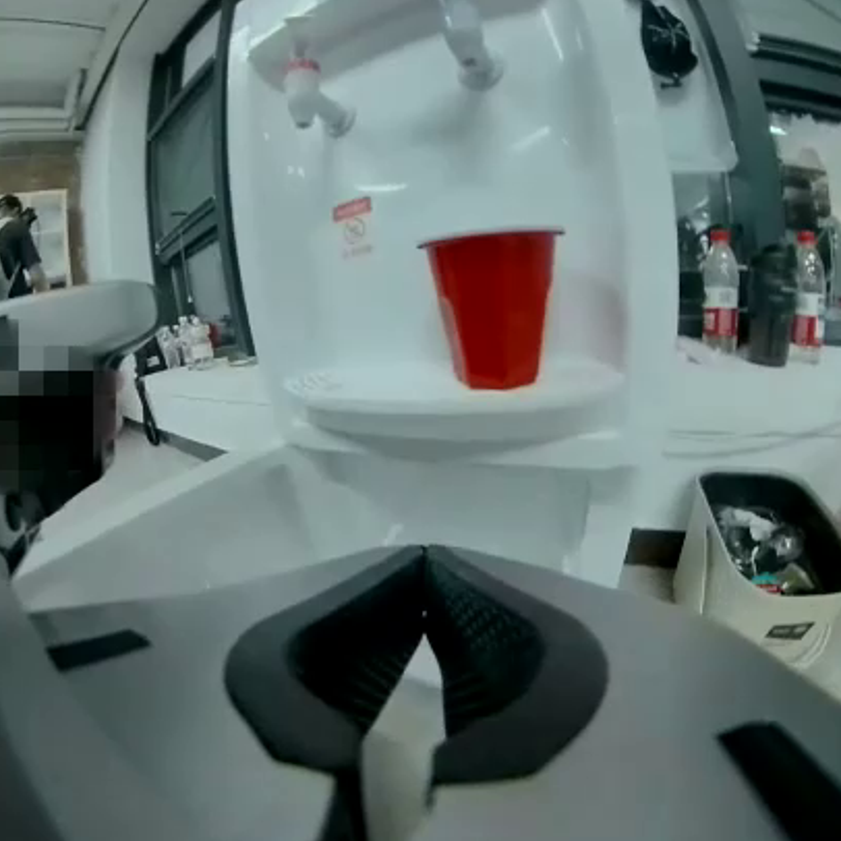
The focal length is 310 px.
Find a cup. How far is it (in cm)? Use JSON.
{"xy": [491, 307], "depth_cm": 13.7}
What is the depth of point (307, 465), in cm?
28.2
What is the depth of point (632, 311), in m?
0.14
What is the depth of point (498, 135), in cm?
15.9
